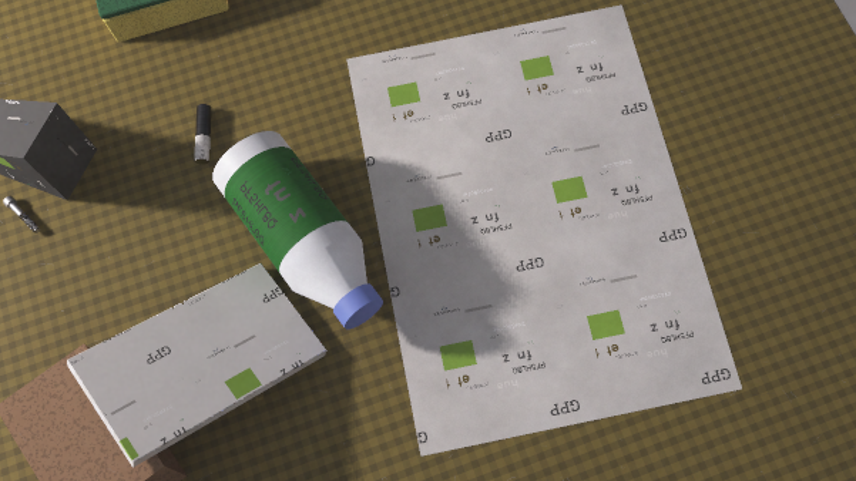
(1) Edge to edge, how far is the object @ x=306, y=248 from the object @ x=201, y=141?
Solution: Approximately 1.2 inches
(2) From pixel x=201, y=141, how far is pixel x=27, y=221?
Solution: Approximately 5.2 inches
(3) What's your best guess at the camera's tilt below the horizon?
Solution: Approximately 69°
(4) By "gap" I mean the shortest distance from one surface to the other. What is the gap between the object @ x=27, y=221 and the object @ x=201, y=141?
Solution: Approximately 4.6 inches
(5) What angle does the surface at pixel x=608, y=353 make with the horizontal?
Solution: Approximately 0°
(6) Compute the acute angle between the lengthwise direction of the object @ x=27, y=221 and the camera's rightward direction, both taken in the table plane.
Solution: Approximately 44°
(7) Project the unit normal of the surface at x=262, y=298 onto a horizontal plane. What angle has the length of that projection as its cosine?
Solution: Approximately 68°
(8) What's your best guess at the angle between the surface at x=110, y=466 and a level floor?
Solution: Approximately 0°
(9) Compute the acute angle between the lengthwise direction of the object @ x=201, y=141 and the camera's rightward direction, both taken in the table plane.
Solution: Approximately 88°
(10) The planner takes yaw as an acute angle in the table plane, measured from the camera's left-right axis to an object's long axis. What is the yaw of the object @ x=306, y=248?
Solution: Approximately 54°
